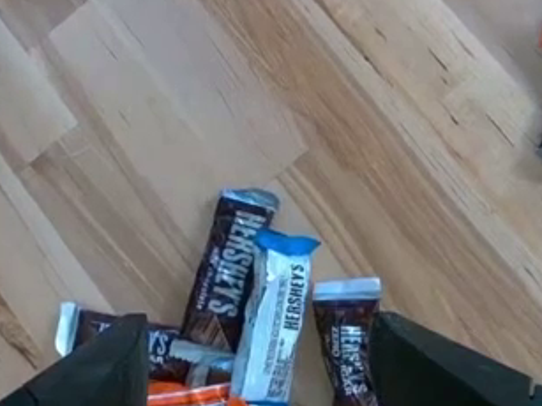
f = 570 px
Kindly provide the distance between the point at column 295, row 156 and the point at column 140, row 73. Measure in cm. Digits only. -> 9.2
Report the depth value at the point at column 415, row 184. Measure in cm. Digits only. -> 28.6
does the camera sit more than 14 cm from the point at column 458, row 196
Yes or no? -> yes
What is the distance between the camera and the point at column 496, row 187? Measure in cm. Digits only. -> 28.4
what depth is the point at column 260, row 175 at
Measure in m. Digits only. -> 0.289
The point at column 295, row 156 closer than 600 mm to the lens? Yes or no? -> yes
